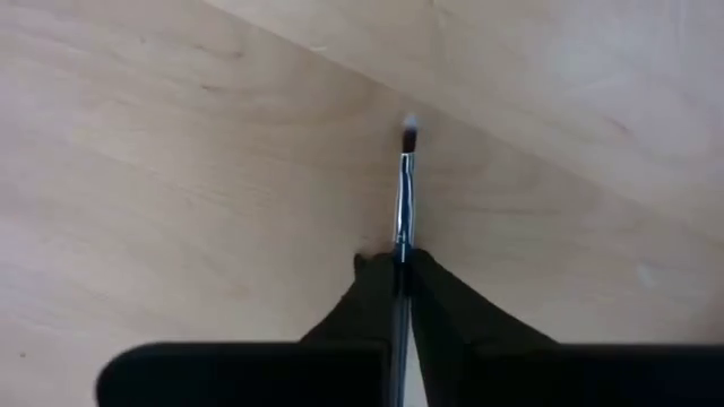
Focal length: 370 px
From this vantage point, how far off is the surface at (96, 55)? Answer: The depth is 6.2 cm.
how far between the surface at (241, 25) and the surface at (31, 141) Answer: ~4.5 cm
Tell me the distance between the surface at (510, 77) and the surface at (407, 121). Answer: They're about 2.0 cm apart.
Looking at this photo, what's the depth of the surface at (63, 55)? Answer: It's about 6.2 cm away.
